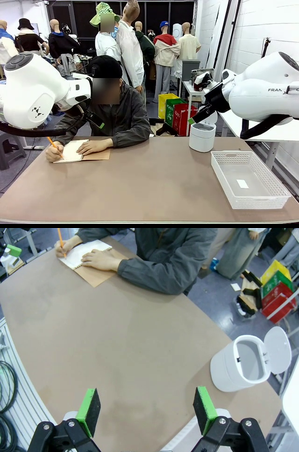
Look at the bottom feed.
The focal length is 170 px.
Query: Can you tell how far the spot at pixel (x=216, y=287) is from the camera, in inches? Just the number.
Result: 74.3
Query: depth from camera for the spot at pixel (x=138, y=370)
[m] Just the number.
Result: 0.472
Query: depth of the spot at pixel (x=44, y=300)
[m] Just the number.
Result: 0.522
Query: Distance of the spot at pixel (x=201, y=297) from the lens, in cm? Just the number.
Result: 177.9
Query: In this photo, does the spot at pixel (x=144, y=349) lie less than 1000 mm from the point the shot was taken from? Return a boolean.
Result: True
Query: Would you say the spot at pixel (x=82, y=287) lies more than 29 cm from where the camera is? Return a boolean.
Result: True
